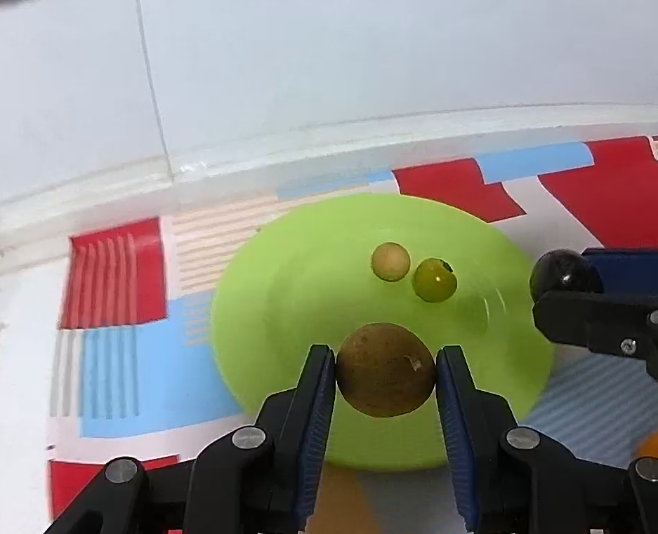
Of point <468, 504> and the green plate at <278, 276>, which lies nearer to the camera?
Point <468, 504>
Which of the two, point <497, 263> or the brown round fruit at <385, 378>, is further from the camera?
Point <497, 263>
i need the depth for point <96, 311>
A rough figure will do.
Approximately 281mm
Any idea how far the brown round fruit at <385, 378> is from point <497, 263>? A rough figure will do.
Approximately 214mm
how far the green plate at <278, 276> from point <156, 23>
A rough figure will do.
Approximately 202mm
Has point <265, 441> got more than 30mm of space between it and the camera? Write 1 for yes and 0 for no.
1
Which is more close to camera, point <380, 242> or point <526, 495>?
Point <526, 495>
